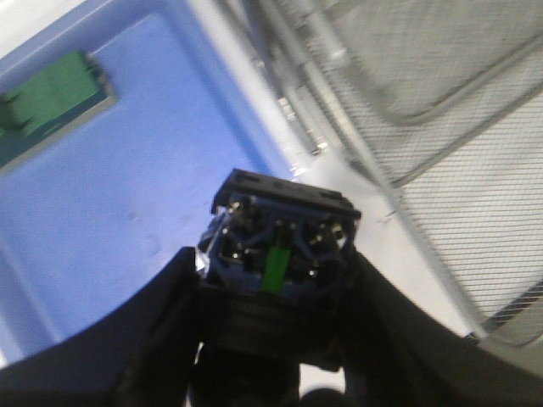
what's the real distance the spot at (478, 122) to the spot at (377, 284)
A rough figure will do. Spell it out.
thirty centimetres
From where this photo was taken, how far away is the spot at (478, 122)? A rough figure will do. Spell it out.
thirty-five centimetres
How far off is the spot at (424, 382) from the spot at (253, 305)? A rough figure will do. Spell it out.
five centimetres
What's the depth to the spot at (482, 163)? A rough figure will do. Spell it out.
thirty-five centimetres
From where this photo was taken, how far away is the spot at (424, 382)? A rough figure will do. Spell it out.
seven centimetres
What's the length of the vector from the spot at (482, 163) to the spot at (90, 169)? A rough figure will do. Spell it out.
thirty-three centimetres
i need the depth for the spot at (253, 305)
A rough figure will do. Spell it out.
eleven centimetres
